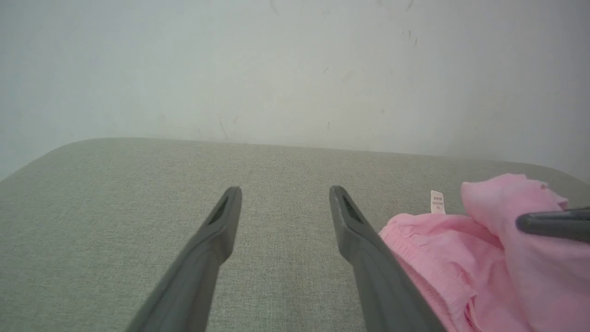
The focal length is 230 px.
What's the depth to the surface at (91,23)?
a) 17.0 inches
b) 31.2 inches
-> a) 17.0 inches
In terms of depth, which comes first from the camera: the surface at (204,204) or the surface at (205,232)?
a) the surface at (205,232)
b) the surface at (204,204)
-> a) the surface at (205,232)
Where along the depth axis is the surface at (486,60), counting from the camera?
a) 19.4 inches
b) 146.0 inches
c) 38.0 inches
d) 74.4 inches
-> a) 19.4 inches
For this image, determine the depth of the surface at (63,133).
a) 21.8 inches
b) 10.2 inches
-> a) 21.8 inches
